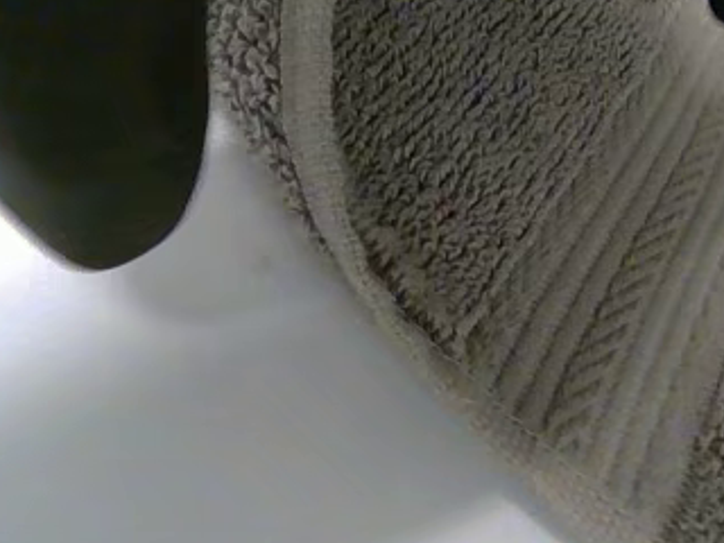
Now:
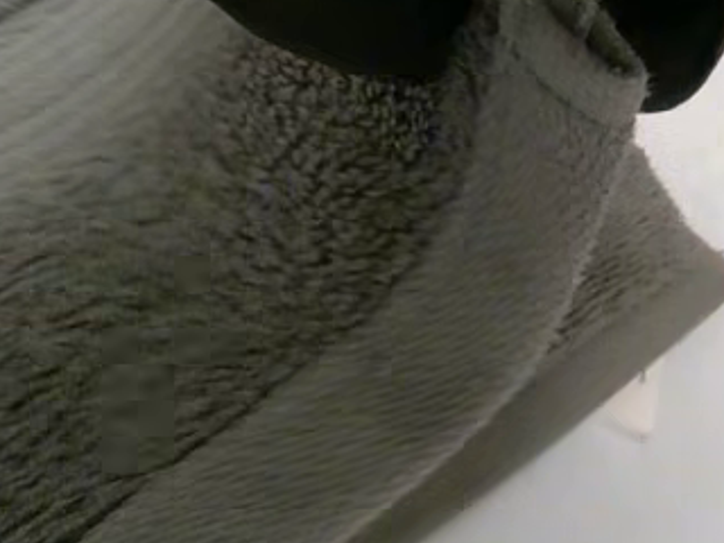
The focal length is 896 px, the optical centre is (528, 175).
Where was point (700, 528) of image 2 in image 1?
out of view
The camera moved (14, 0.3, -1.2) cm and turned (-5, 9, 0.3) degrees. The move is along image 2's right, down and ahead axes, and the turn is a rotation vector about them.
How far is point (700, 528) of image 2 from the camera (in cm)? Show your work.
In image 1: out of view, so can't triangulate
Depth by eye ≈ 24.6 cm
